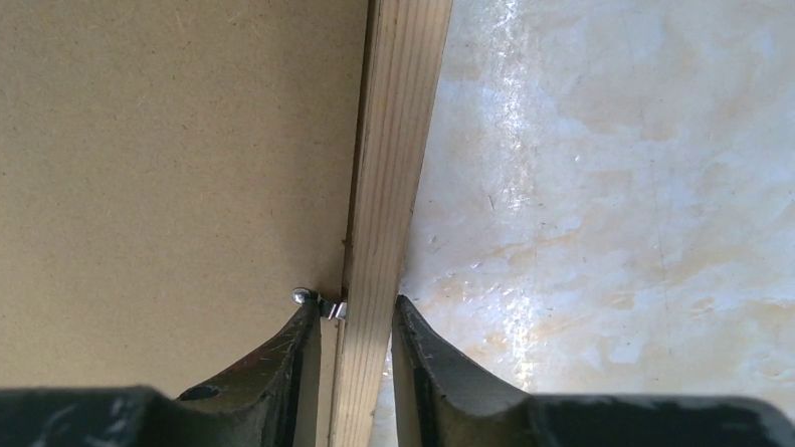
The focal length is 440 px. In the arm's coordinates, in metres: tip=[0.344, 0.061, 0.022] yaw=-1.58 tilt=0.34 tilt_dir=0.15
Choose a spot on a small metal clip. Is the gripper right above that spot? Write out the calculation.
Small metal clip: at (332, 310)
Going straight down, the gripper lands at: (358, 297)
Offset right in the image ≈ -0.010 m
Offset up in the image ≈ -0.010 m
Image right, in the arm's axes = (cos(yaw), sin(yaw)) = (cos(-1.58), sin(-1.58)) = (-0.009, -1.000)
Image up, in the arm's axes = (-sin(yaw), cos(yaw)) = (1.000, -0.009)
Move = offset right · image right + offset up · image up = -0.010 · (-0.009, -1.000) + (-0.010) · (1.000, -0.009) = (-0.010, 0.010) m
Target = tip + move = (0.344, 0.061) + (-0.010, 0.010) = (0.334, 0.071) m
Distance to move = √((-0.010)² + 0.010²) = 0.014 m
Lined up (within 0.02 m)? 0.014 < 0.02, so yes
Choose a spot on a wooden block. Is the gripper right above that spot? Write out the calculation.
Wooden block: at (408, 22)
Going straight down, the gripper lands at: (358, 297)
Offset right in the image ≈ 0.013 m
Offset up in the image ≈ 0.086 m
Image right, in the arm's axes = (cos(yaw), sin(yaw)) = (cos(-1.58), sin(-1.58)) = (-0.009, -1.000)
Image up, in the arm's axes = (-sin(yaw), cos(yaw)) = (1.000, -0.009)
Move = offset right · image right + offset up · image up = 0.013 · (-0.009, -1.000) + 0.086 · (1.000, -0.009) = (0.086, -0.014) m
Target = tip + move = (0.344, 0.061) + (0.086, -0.014) = (0.430, 0.047) m
Distance to move = √(0.086² + (-0.014)²) = 0.087 m
Lined up (within 0.02 m)? 0.087 ≥ 0.02, so no
